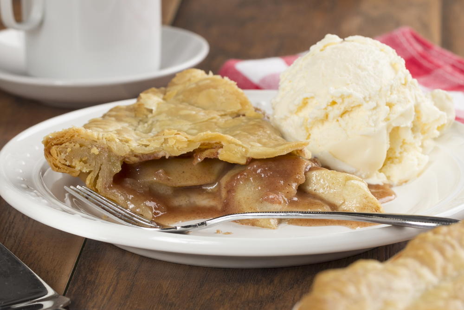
Q1. Ignore everything else; how wide is the scoop of vanilla ice cream?
A1. 0.075 m

Q2. What's the camera depth reading for the scoop of vanilla ice cream?
A2. 0.392 m

Q3. what length is the slice of apple pie
A3. 0.139 m

Q4. i need the depth for the golden top crust at pixel [171, 128]
A4. 0.392 m

